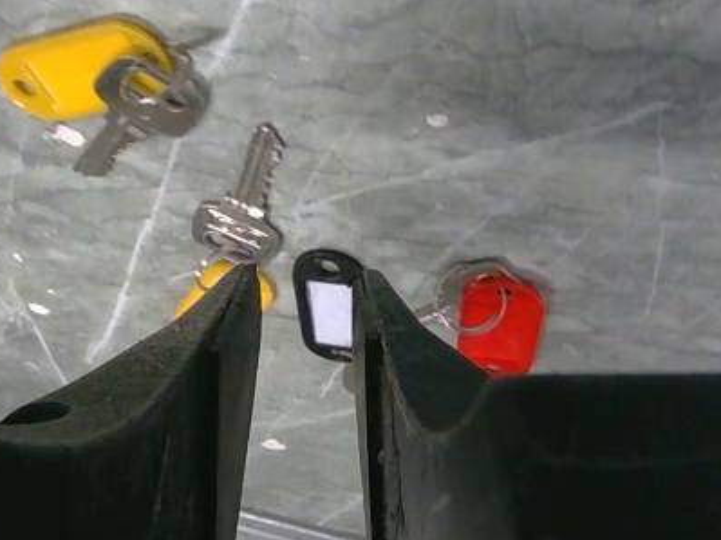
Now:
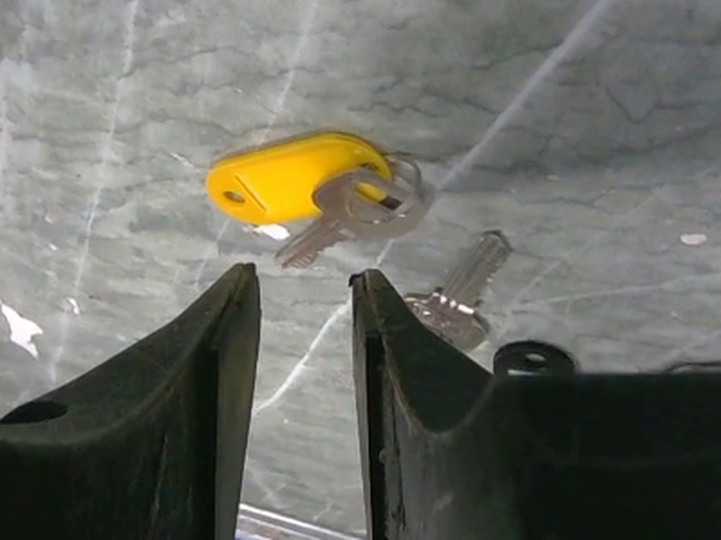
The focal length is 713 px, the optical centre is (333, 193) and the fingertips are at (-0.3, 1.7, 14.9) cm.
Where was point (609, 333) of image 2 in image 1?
[388, 233]
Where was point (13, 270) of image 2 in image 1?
out of view
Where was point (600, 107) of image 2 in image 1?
out of view
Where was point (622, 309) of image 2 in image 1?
[394, 204]
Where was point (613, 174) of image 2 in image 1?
[354, 51]
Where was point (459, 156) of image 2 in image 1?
[219, 39]
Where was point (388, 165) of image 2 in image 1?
[168, 57]
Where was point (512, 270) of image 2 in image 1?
[290, 166]
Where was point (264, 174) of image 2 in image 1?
[50, 63]
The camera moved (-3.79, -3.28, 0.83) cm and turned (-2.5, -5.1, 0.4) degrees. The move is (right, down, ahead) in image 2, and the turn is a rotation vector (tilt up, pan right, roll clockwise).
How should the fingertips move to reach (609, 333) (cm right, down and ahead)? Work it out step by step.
Same point in image 1: (388, 233)
Lens distortion: small
Corrected for the turn = (388, 233) rotated by (2.5, 5.1, -0.4) degrees = (453, 201)
Disparity in x = 453 - 609 = -156 px
Pixels from centre = 453 - 333 = 120 px
Depth = (focal length * move right - pixels from centre * move ahead) / disparity = (713 * (-3.79) - 120 * 0.83) / (-156) = (-2702.27 - 99.6) / (-156) = -2801.87 / (-156) = 18.0 cm
Right of the camera = (x - centre x) * depth / focal length = (609 - 333) * 18.0 / 713 = 7.0 cm
Down from the camera = (y - centre y) * depth / focal length = (333 - 193) * 18.0 / 713 = 3.5 cm
Offset = (right, down, depth) - fingertips = (7.0, 3.5, 18.0) - (-0.3, 1.7, 14.9) = (7.3, 1.8, 3.1) cm
Would closing now pinch that exact spot? no
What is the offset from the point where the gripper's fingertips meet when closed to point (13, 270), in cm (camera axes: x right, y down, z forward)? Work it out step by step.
Same point in image 1: out of view, so can't triangulate
Depth by eye: about 24.5 cm
Right of the camera = (x - centre x) * depth / focal length = (13 - 333) * 24.5 / 713 = -11.0 cm
Down from the camera = (y - centre y) * depth / focal length = (270 - 193) * 24.5 / 713 = 2.6 cm
Offset = (right, down, depth) - fingertips = (-11.0, 2.6, 24.5) - (-0.3, 1.7, 14.9) = (-10.7, 0.9, 9.6) cm
Would closing now pinch that exact spot? no
